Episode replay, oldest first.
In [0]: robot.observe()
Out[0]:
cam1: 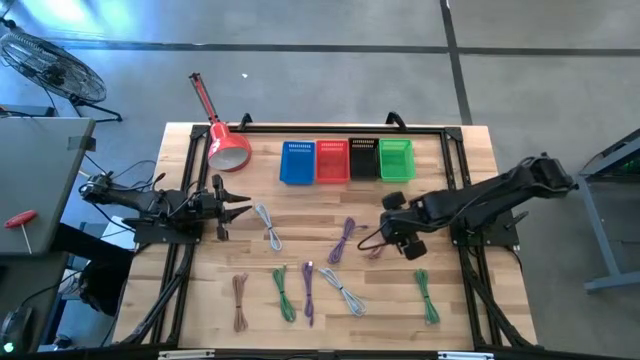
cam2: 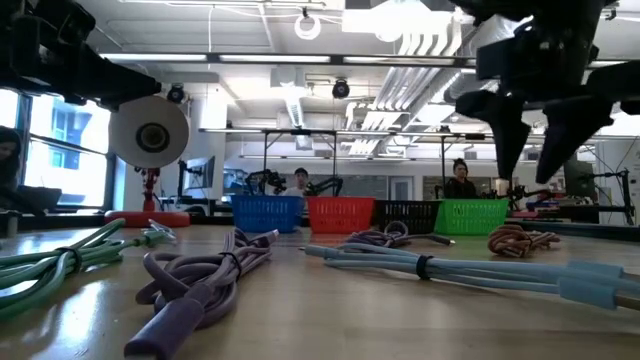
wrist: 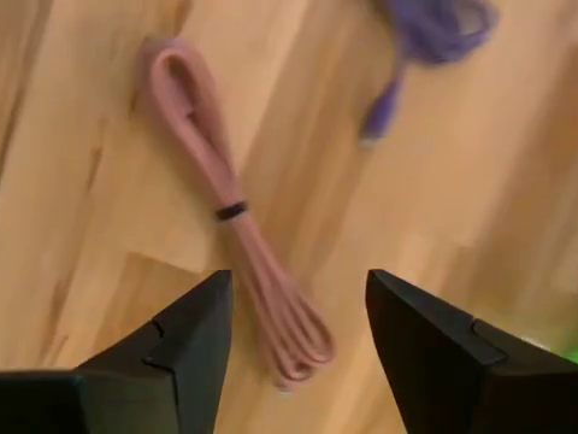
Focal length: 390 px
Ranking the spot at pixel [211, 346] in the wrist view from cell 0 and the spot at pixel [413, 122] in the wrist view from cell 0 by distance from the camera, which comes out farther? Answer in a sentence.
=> I'd go with the spot at pixel [413, 122] in the wrist view from cell 0.
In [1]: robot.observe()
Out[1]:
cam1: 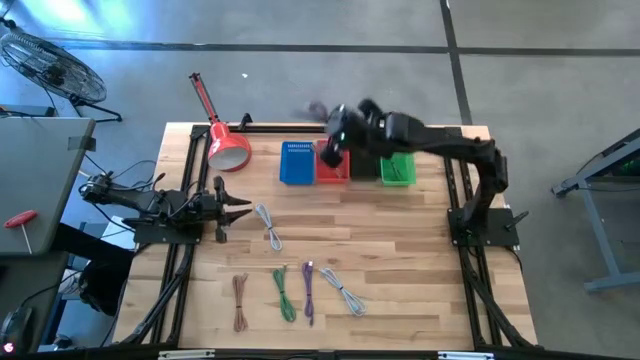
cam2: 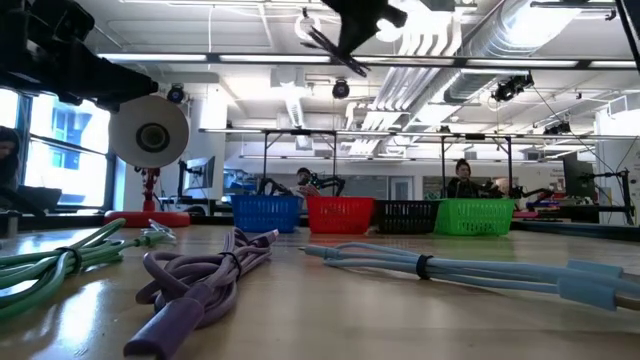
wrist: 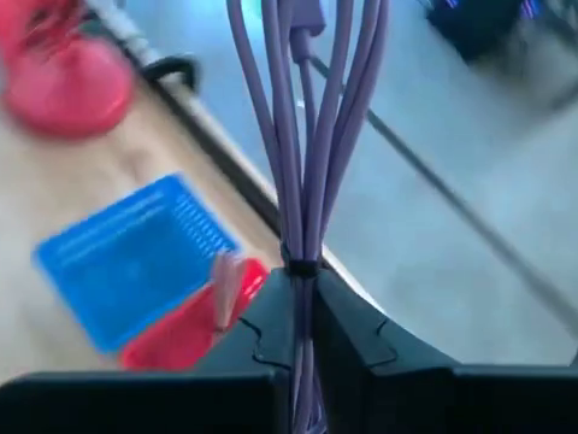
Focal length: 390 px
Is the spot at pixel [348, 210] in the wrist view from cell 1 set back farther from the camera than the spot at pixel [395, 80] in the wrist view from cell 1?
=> No.
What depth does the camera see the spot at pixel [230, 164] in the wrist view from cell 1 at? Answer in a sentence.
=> I'd estimate 48 cm.
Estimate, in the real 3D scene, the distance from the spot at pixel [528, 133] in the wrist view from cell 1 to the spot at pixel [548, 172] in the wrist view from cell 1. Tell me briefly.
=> About 28 cm, straight-line.
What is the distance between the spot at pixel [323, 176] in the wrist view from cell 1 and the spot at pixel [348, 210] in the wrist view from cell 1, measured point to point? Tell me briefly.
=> 168 cm
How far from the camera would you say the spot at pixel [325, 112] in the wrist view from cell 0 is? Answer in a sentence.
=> The spot at pixel [325, 112] in the wrist view from cell 0 sits about 18 cm away.
